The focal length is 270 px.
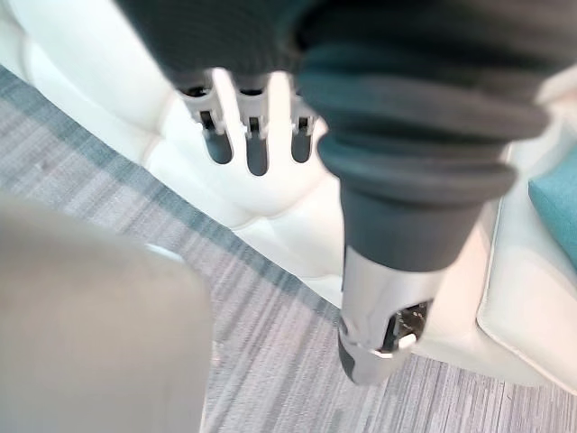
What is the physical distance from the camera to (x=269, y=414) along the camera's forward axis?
0.64 meters

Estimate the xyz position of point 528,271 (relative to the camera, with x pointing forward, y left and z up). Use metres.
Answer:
(0.487, -0.414, -0.088)

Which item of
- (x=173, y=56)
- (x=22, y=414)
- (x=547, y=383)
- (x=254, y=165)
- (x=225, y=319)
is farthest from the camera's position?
(x=225, y=319)

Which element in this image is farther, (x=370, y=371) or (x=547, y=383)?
(x=547, y=383)

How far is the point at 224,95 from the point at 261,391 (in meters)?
0.64

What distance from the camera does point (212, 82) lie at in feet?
0.34

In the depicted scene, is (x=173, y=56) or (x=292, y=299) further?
(x=292, y=299)

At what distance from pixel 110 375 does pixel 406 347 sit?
0.15 meters

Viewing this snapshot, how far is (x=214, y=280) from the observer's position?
62.3 cm

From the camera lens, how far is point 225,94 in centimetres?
28.0

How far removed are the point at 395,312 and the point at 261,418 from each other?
71.1 centimetres

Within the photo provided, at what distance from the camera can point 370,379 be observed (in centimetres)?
9.4

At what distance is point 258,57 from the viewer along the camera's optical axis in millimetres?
63

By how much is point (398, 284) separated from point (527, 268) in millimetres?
578

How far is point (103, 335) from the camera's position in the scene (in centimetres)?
14.4

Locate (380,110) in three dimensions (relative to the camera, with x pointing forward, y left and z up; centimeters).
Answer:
(5.0, -1.5, 2.0)

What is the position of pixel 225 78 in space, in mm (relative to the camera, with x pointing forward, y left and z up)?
(275, 70, 144)

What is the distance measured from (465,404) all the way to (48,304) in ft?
4.55

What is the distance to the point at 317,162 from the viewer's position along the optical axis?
0.33 meters

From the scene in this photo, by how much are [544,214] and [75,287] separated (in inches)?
24.42

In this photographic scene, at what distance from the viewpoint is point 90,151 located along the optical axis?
55.1 cm

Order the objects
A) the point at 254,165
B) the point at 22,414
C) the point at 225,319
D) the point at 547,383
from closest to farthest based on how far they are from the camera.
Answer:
the point at 22,414
the point at 254,165
the point at 547,383
the point at 225,319

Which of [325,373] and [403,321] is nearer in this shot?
[403,321]
